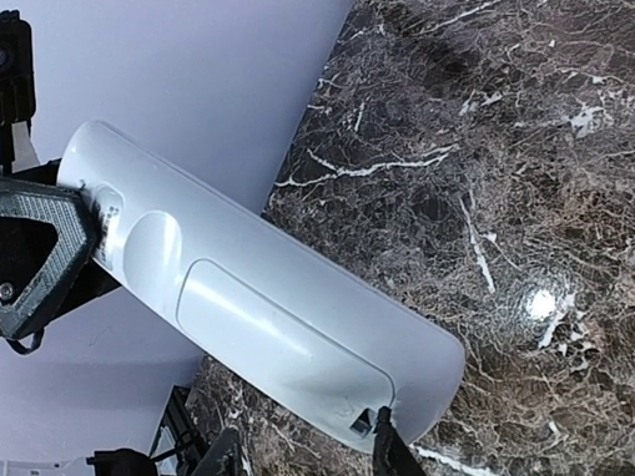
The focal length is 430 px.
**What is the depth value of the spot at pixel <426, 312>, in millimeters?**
320 mm.

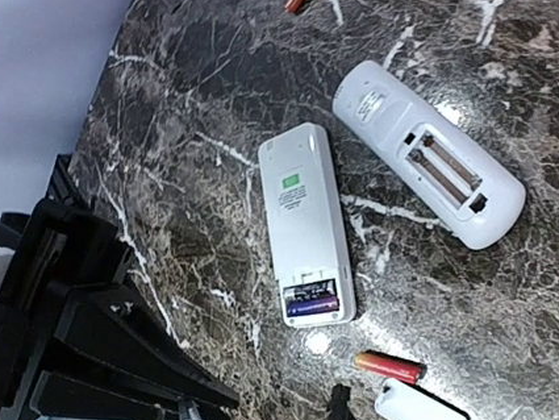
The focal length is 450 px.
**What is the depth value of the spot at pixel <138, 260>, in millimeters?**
465 mm.

